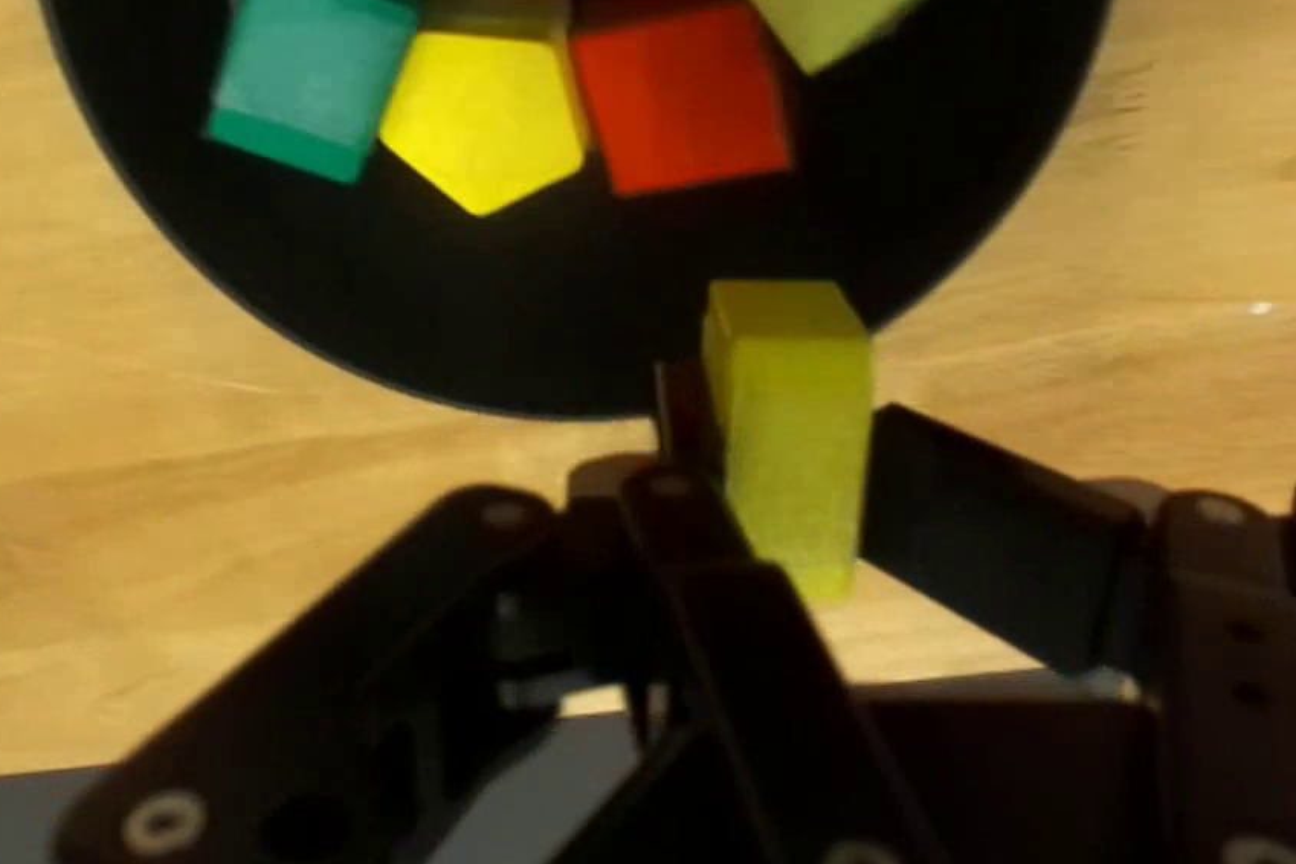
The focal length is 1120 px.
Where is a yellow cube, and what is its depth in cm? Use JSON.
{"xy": [797, 419], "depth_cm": 14.2}
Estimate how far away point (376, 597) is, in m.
0.105
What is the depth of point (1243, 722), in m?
0.081
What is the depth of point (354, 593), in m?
0.106
